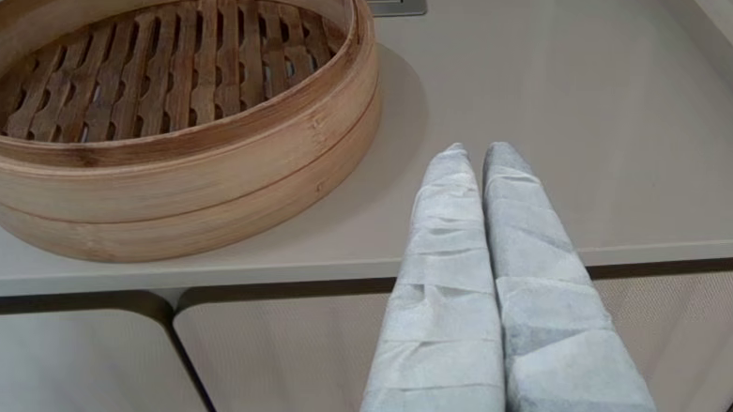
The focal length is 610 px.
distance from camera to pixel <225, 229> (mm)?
328 millimetres.
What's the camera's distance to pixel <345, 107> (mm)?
343 millimetres.
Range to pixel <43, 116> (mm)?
404 millimetres.
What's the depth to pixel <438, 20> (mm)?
506 millimetres.
